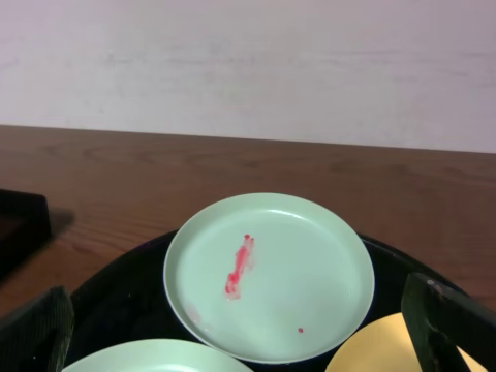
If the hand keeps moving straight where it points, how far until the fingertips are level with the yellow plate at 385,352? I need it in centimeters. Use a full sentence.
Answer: In the gripper's forward direction, the gap from the tips to the yellow plate at 385,352 measures 9.9cm.
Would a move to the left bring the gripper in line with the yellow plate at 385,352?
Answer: No
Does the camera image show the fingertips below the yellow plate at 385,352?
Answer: No.
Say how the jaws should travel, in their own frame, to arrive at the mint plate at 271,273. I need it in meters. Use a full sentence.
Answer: Measured from the fingertips in gripper coordinates, the mint plate at 271,273 lies 0.040m right, 0.135m down and 0.181m forward.
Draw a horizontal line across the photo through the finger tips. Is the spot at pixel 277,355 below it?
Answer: Yes.
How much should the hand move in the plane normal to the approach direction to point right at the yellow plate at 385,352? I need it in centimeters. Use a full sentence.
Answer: The alignment correction needed for the yellow plate at 385,352 in gripper coordinates is 11.5cm right and 14.2cm down.
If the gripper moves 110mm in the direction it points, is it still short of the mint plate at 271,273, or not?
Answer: Yes
